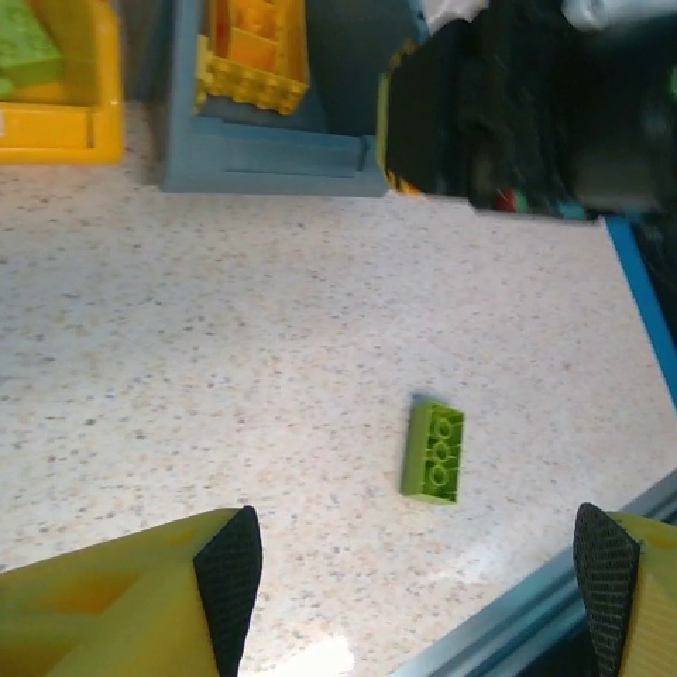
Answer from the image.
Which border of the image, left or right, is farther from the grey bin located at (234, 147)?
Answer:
Right.
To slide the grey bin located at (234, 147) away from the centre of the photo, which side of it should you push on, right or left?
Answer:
Right.
